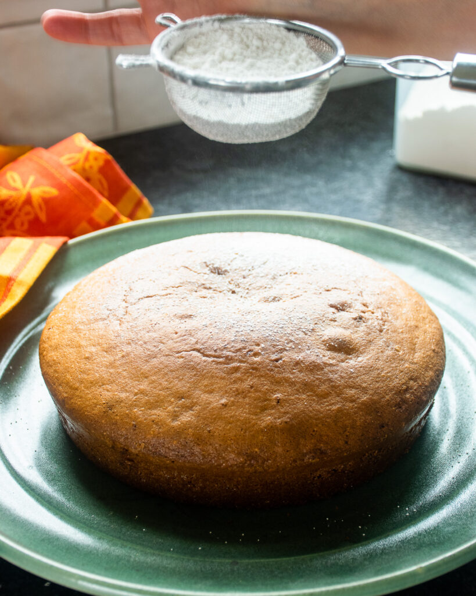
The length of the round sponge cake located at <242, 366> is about 22.2 centimetres.
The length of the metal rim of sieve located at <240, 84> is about 11.2 centimetres.
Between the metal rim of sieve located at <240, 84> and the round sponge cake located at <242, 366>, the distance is 15.5 centimetres.
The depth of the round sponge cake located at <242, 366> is 52.7 centimetres.
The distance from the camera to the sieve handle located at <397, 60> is 54.4 centimetres.
